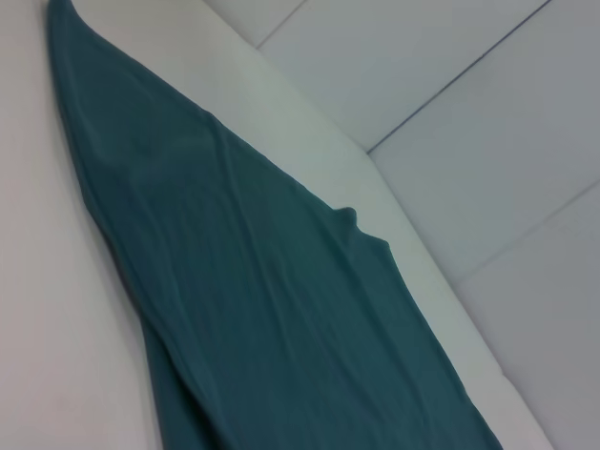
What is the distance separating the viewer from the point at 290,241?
1.717ft

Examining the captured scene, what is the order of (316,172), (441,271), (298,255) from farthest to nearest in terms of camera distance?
(441,271) > (316,172) > (298,255)

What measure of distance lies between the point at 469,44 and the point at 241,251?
0.916 meters

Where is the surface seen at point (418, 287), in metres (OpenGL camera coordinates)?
(0.171, -0.090, -0.841)

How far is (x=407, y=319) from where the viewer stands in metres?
0.649

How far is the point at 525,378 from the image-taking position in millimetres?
926

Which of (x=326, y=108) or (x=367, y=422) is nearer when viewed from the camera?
(x=367, y=422)

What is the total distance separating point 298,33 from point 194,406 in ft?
2.875

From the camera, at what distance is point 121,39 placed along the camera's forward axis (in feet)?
1.730

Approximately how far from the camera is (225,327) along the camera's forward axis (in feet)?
1.118

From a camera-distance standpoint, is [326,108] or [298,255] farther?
[326,108]

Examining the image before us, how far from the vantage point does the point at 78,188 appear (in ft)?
1.057

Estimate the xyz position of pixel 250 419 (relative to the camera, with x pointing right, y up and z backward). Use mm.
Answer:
(-26, -100, -301)

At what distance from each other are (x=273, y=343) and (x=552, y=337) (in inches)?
27.35

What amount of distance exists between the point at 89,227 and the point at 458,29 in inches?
39.56

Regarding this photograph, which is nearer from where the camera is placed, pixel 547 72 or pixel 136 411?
pixel 136 411

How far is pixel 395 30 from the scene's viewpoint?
1094 mm

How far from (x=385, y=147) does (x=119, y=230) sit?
1.019 m

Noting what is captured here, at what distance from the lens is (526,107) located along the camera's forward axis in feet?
3.640

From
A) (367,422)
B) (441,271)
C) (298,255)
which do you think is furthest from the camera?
(441,271)

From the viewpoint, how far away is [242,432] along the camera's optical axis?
28.9 centimetres

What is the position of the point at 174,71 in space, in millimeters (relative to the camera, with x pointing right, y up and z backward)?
(-126, 153, -584)

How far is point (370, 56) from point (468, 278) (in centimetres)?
45.7
